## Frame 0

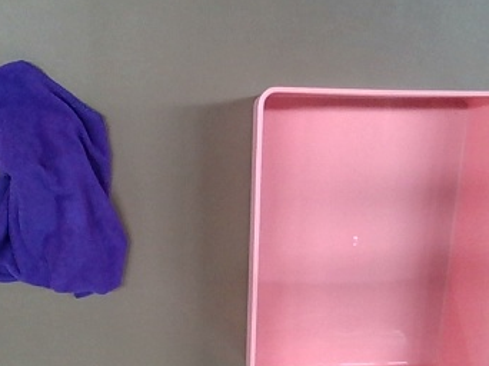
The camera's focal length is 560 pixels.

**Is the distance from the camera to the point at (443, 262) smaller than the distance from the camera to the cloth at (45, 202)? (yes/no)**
No.

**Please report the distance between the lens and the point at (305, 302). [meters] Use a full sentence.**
The distance from the camera to the point at (305, 302) is 0.595 m.

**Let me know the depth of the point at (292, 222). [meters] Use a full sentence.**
Relative to the camera, the point at (292, 222) sits at a depth of 0.578 m.

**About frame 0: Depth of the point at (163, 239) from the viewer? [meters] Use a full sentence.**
In camera coordinates, the point at (163, 239) has a depth of 0.570 m.

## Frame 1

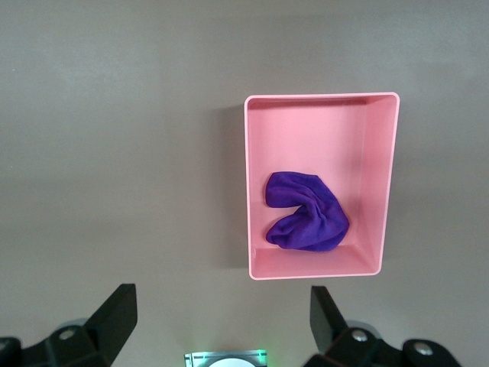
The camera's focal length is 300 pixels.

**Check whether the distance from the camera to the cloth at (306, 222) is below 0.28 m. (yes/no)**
No.

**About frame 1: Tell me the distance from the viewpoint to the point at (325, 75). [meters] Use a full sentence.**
In camera coordinates, the point at (325, 75) has a depth of 0.533 m.

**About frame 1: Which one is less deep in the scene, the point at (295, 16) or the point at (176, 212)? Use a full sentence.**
Of the point at (295, 16) and the point at (176, 212), nearest the camera position is the point at (295, 16).

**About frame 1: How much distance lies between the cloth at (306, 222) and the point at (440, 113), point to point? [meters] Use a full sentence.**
distance from the cloth at (306, 222) to the point at (440, 113) is roughly 0.329 m

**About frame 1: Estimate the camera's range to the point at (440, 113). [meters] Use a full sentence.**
The camera is separated from the point at (440, 113) by 0.555 m.

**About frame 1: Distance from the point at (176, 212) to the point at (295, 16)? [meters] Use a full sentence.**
Going straight from the point at (295, 16) to the point at (176, 212) covers 0.425 m.

